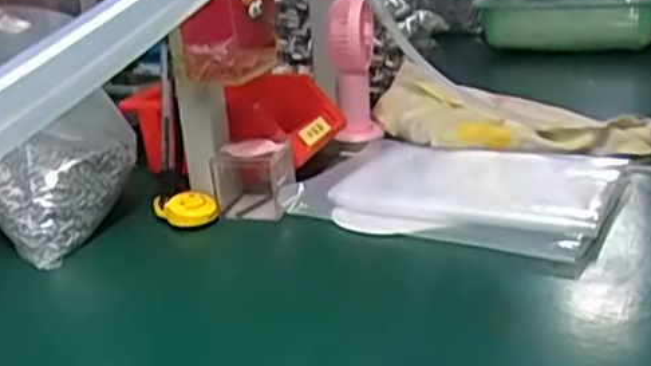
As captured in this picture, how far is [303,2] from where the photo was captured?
3.328 ft

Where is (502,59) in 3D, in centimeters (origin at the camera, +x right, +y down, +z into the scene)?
(31.6, -22.0, 140.9)

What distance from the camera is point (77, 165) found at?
2.162ft

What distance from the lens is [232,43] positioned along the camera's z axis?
623 millimetres

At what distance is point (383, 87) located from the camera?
1018 millimetres

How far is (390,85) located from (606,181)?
15.80 inches

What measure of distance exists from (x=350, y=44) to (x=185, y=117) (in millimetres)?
230

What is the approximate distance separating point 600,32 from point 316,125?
0.610 meters

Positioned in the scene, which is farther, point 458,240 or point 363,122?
point 363,122

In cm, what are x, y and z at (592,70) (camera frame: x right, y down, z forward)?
(44.7, -18.8, 132.1)

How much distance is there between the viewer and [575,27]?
121.3 centimetres

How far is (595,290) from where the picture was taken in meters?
0.529

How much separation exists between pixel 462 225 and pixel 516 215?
42mm

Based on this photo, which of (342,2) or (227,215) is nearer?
(227,215)

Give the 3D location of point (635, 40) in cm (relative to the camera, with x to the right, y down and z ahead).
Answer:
(48.6, -22.2, 123.5)

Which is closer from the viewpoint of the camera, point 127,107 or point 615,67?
point 127,107

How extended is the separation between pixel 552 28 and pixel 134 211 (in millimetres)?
808

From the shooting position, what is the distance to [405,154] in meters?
0.764

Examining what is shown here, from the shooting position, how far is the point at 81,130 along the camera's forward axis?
2.255ft

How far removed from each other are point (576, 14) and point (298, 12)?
450mm

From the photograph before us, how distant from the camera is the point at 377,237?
0.631 m

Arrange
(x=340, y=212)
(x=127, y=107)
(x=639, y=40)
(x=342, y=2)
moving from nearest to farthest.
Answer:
(x=340, y=212) < (x=127, y=107) < (x=342, y=2) < (x=639, y=40)

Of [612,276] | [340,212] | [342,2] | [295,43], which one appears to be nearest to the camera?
[612,276]
